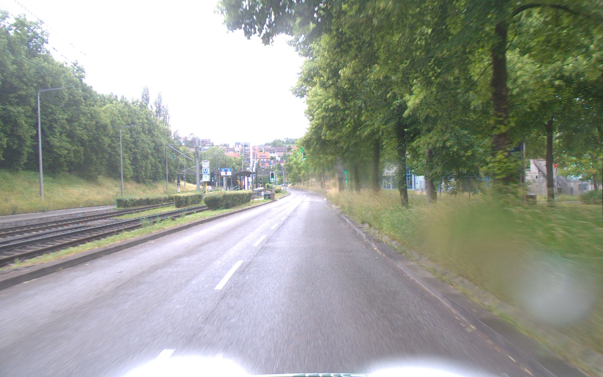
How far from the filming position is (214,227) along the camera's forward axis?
2104 cm

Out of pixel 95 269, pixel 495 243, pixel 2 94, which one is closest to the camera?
pixel 495 243

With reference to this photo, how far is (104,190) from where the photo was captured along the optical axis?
71.4m

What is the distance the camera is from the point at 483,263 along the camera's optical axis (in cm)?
692

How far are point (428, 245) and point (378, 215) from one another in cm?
692

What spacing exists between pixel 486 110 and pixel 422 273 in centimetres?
1070

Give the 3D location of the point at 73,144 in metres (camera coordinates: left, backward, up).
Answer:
(30.48, -66.25, 5.07)

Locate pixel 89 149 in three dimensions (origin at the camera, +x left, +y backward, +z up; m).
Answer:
(30.43, -71.01, 4.85)

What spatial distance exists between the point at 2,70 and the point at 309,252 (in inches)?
1812

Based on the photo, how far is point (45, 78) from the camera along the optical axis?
53.8 meters

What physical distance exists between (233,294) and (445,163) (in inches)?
416

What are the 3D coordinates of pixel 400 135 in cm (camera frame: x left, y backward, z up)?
(-339, -1827, 171)

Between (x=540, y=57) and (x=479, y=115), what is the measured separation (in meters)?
5.30

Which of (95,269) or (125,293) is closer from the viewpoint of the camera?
(125,293)

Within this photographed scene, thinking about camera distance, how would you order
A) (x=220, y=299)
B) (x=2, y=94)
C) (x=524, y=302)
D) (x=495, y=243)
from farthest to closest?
1. (x=2, y=94)
2. (x=220, y=299)
3. (x=495, y=243)
4. (x=524, y=302)

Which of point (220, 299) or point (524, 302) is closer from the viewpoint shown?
point (524, 302)

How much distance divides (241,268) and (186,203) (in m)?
36.9

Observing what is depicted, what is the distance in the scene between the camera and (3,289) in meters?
7.68

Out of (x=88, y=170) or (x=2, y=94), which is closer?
(x=2, y=94)

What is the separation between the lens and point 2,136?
1872 inches

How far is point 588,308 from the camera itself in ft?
14.8

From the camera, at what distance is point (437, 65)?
11180 mm

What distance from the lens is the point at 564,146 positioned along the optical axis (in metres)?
24.8
